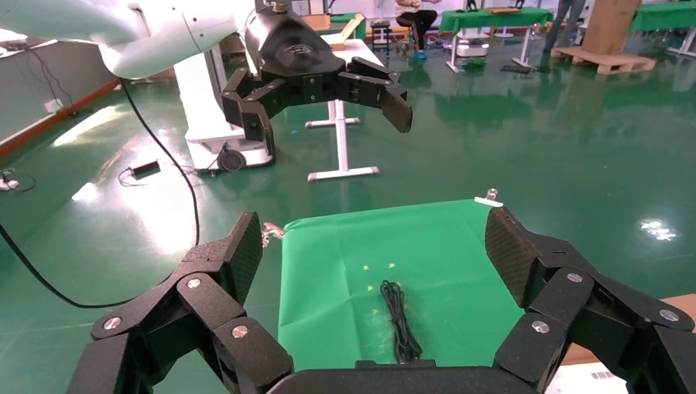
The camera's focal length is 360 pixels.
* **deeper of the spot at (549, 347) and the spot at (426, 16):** The spot at (426, 16).
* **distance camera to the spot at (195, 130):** 231 centimeters.
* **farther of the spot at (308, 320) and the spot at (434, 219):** The spot at (434, 219).
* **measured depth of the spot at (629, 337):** 9 centimeters.
